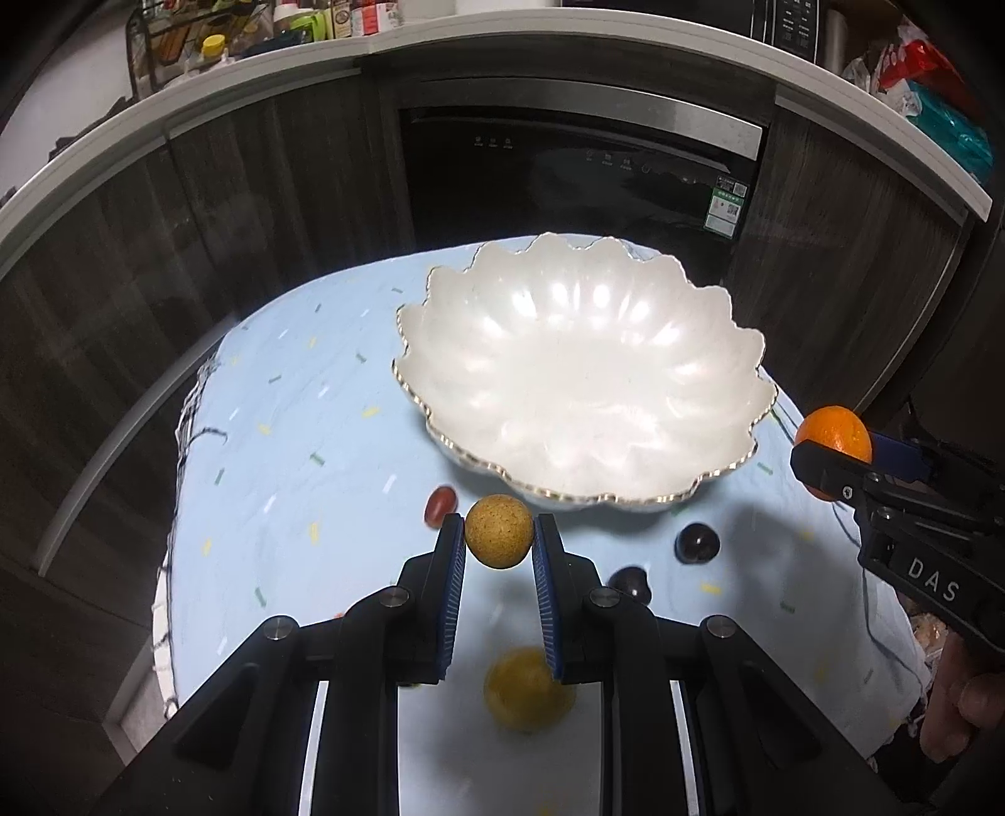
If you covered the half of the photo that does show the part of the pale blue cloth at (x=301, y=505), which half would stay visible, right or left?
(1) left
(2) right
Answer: (2) right
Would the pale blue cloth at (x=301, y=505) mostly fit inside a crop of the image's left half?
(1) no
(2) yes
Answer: (2) yes
